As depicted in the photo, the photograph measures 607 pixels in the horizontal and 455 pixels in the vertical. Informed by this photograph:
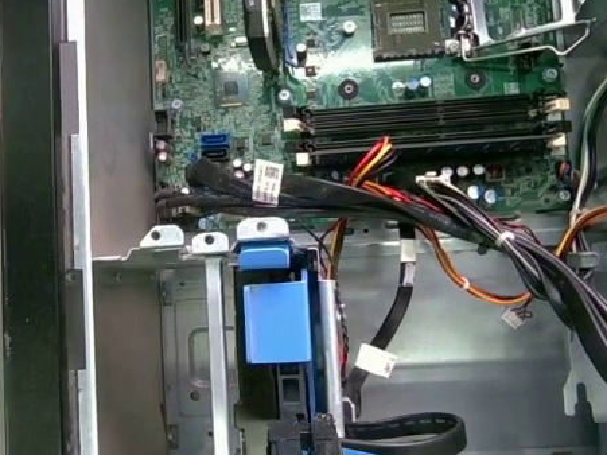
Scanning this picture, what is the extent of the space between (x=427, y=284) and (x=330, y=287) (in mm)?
157

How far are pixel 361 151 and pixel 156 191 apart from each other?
12.1 centimetres

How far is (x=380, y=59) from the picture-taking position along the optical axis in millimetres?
324

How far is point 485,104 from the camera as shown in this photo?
0.315m

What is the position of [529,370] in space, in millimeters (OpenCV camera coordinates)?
(134, 85, 324)

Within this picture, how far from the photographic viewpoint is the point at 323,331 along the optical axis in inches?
7.34

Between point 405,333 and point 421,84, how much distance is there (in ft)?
0.487

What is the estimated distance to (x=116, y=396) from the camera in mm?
237

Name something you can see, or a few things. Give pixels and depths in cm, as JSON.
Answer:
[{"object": "disk", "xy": [276, 322], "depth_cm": 17.5}, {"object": "green circuit board", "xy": [382, 28], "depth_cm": 32.6}]

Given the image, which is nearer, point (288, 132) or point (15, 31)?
point (15, 31)

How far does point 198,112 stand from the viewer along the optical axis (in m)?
0.324

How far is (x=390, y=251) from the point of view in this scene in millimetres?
330

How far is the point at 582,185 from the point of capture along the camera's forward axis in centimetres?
30.6

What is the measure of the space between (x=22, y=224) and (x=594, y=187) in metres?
0.299

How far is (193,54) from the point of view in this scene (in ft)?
1.073

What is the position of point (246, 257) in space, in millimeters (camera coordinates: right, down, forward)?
(-18, 10, 173)

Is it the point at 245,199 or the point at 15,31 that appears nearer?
the point at 15,31

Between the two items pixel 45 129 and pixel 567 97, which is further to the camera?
pixel 567 97
